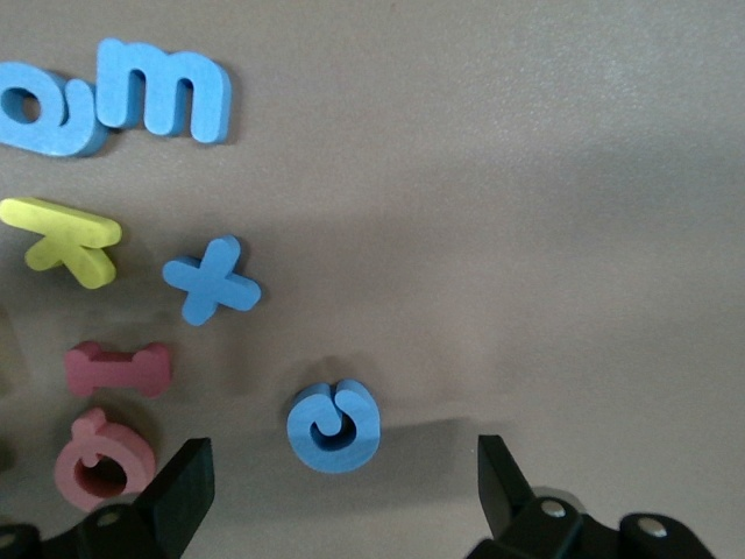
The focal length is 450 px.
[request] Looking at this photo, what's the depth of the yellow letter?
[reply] 13.8 centimetres
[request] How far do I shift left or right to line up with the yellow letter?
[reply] left 8.5 centimetres
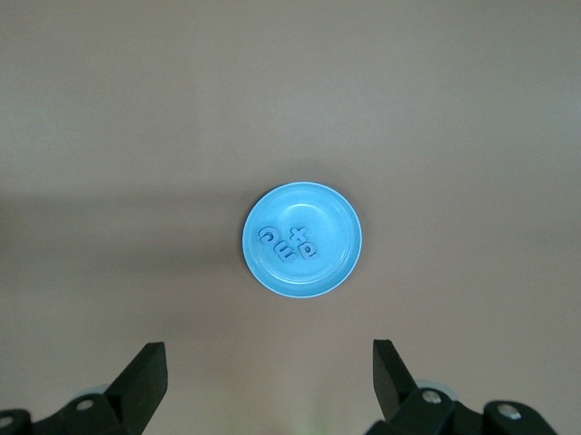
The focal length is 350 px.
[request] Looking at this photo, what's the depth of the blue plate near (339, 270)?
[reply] 59.7 centimetres
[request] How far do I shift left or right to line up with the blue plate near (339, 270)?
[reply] right 9.4 centimetres
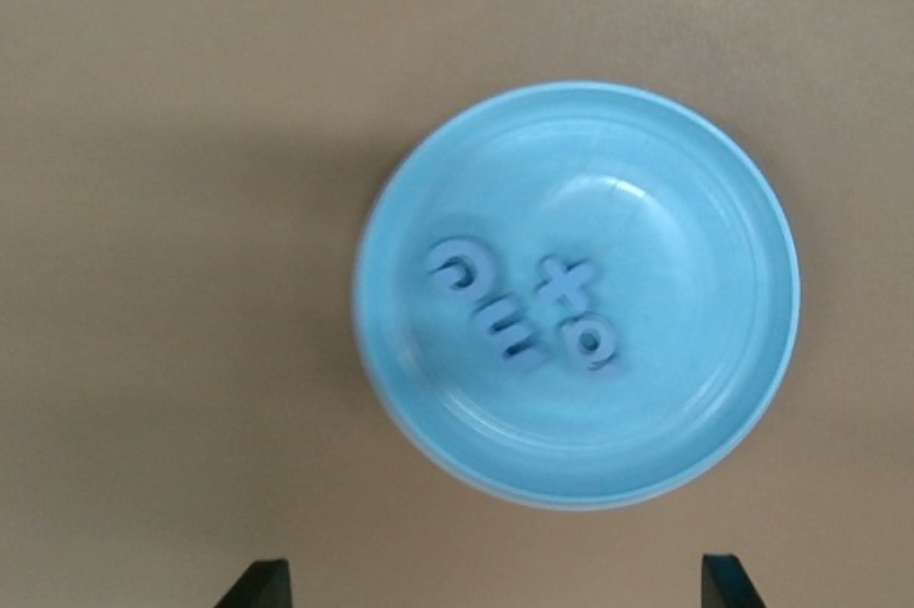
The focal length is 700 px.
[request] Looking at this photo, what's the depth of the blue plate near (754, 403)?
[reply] 32.2 centimetres
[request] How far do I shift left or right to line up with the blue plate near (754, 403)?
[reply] right 11.1 centimetres
